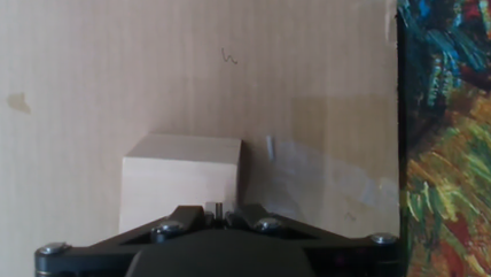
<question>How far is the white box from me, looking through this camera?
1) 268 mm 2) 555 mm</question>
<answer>1</answer>
